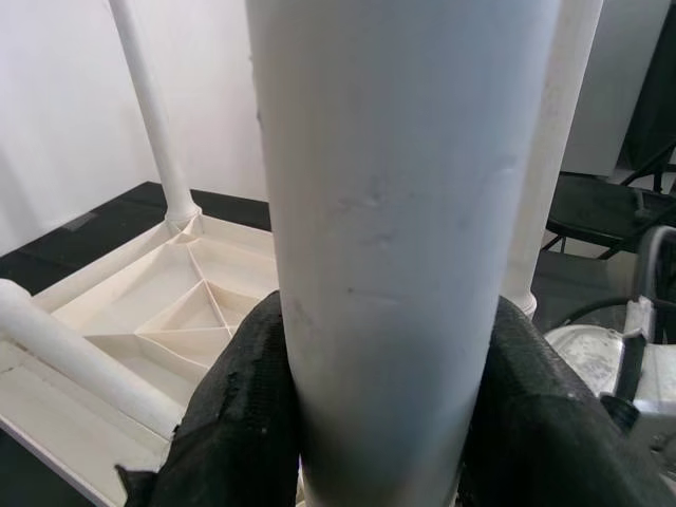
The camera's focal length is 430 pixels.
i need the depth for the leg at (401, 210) Maybe 5.0 cm.
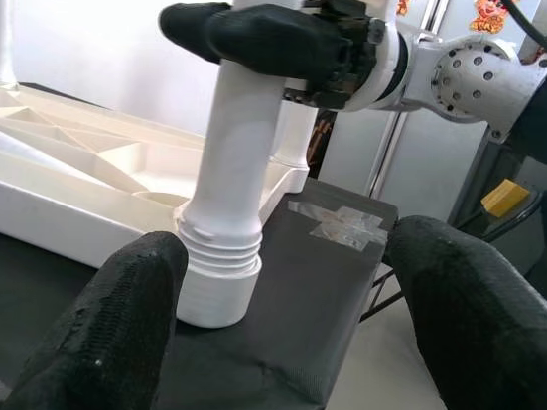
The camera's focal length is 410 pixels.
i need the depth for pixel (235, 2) Maybe 21.8 cm.
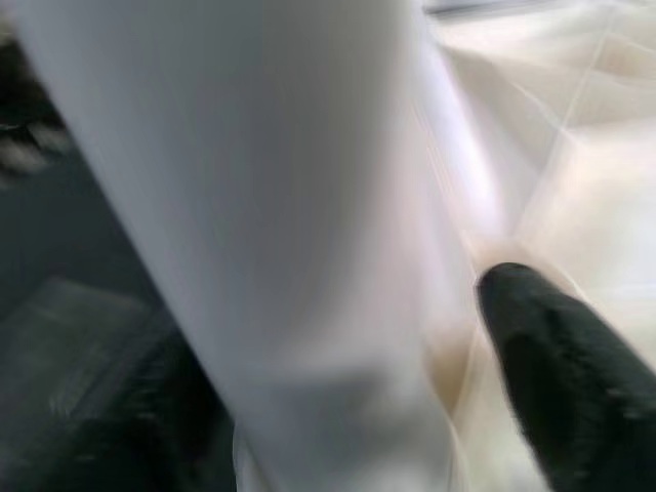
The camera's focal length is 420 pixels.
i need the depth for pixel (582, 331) Maybe 6.8 cm.
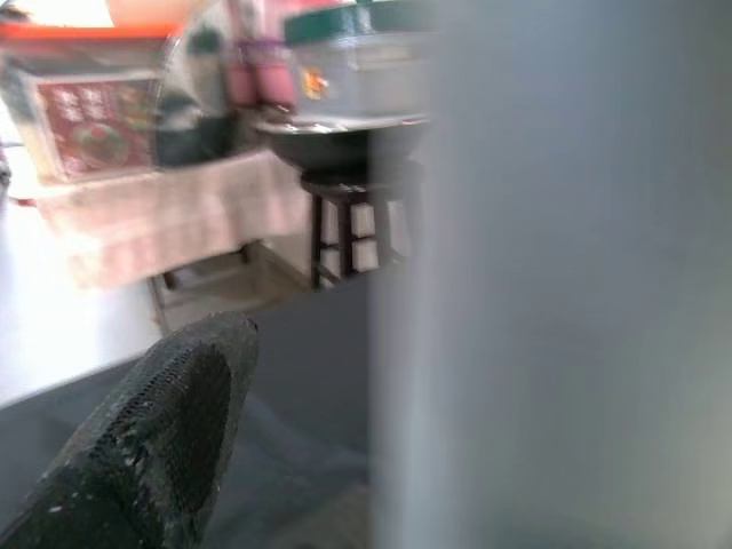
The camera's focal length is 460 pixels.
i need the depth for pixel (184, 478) Maybe 6.7 cm.
